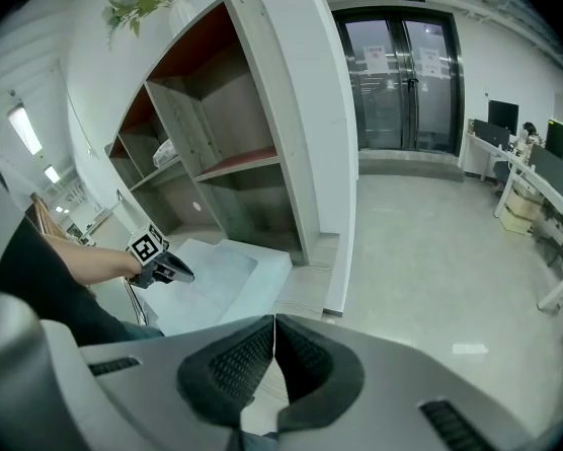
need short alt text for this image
Wide-angle gripper view of an office with shelves
I'm trying to figure out if the desk seen at column 216, row 282 or pixel column 290, row 198 is closer to the camera. Which? Format: JSON
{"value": "pixel column 290, row 198"}
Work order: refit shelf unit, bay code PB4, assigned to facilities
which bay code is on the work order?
Bay code PB4
How far is it from pixel column 290, row 198 over to the desk seen at column 216, row 282 in metres? Roughly is fine. Format: JSON
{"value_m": 0.34}
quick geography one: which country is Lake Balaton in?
Lake Balaton is in Hungary.
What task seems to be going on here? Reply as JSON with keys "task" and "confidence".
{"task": "a person using a hand-held gripper with a marker cube near a shelving unit", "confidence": "medium"}
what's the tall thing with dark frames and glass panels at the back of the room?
It's a glass double door with dark frames.
